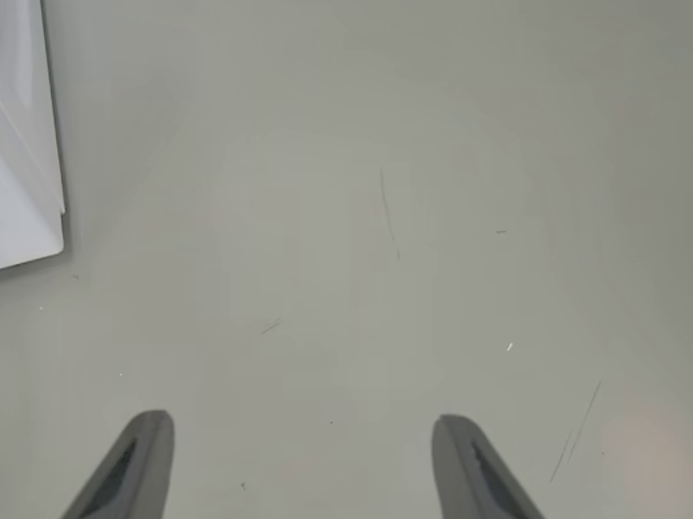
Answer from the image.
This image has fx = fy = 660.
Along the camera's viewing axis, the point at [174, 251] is 46 cm out.
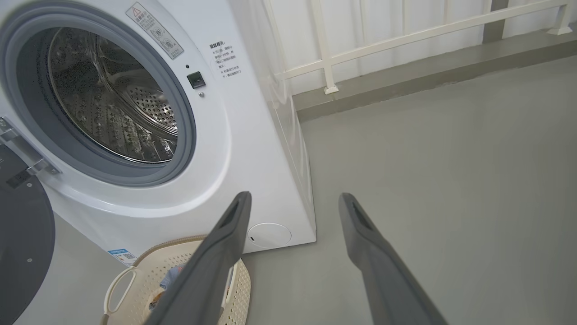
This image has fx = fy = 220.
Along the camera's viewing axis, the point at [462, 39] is 103 cm out.
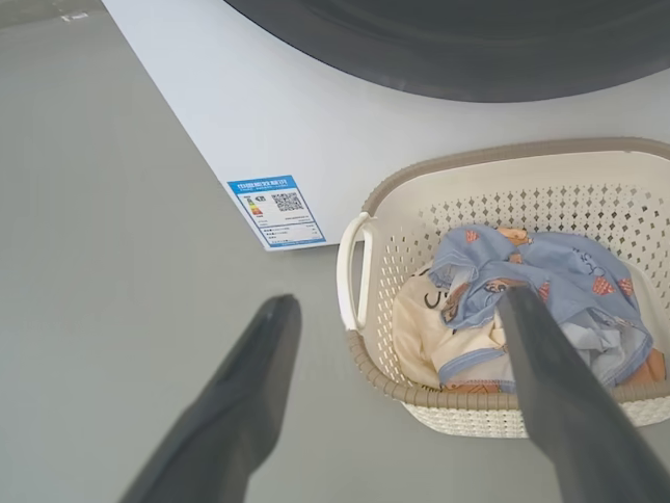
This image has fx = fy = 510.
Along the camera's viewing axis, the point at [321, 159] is 46 cm out.
